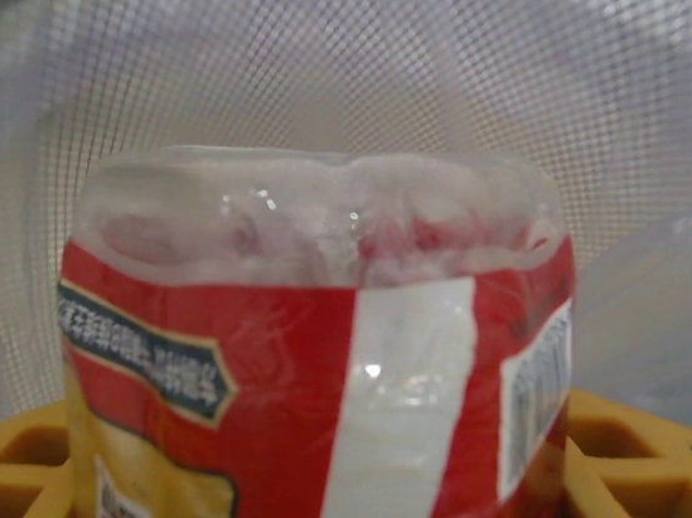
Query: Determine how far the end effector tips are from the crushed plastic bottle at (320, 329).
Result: 0.04 m.
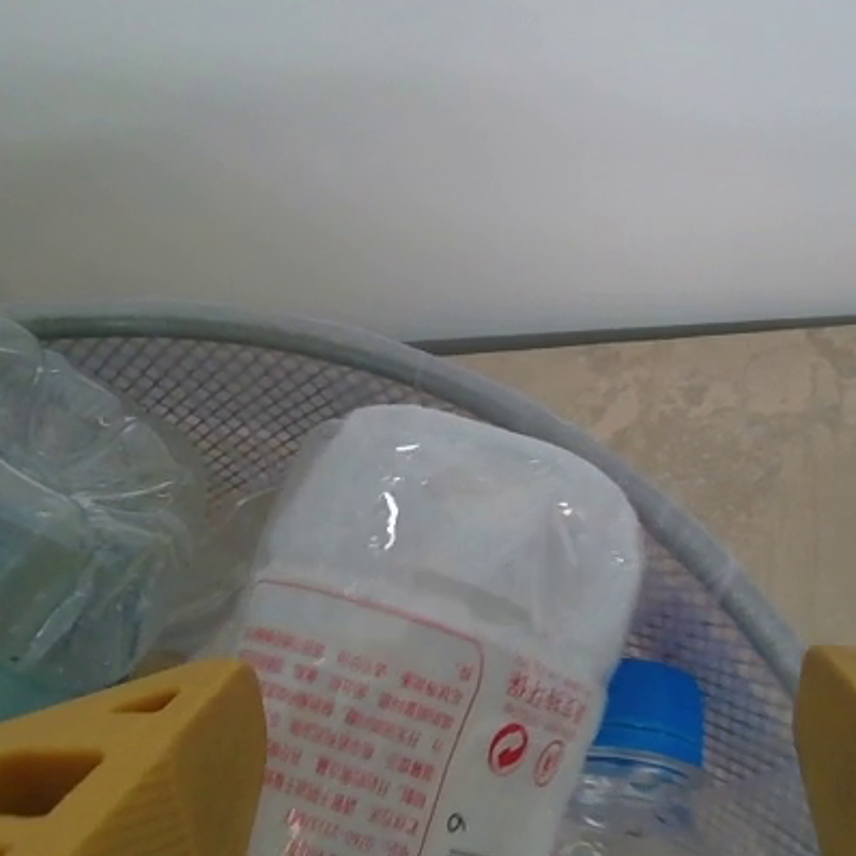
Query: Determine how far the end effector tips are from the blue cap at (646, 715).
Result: 0.06 m.
